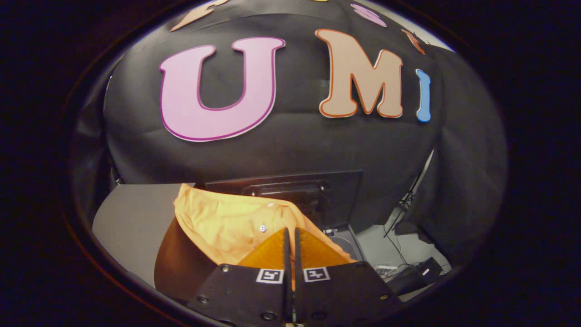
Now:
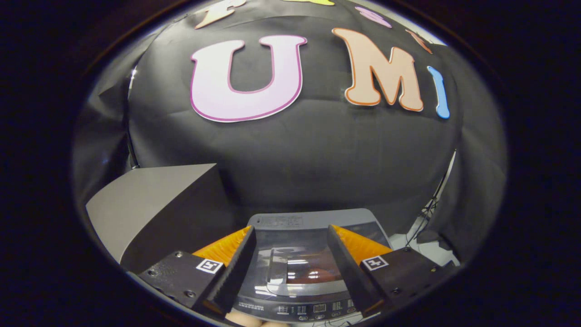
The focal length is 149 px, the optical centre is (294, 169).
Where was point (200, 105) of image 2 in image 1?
[171, 124]
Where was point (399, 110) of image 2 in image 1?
[376, 118]
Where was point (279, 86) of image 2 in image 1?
[251, 101]
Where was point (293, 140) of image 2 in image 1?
[266, 156]
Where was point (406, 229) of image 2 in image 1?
[384, 220]
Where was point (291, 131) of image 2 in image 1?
[264, 148]
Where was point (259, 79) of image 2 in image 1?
[231, 92]
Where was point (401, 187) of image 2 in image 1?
[373, 190]
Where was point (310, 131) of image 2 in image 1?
[283, 146]
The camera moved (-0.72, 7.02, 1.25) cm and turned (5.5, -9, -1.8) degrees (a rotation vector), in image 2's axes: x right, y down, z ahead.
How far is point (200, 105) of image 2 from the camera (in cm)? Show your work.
Same point in image 1: (171, 124)
Lens distortion: too large to triangulate
Estimated depth ≈ 25.6 cm
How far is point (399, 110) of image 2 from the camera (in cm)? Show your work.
Same point in image 1: (376, 118)
Lens distortion: too large to triangulate
Estimated depth ≈ 31.5 cm
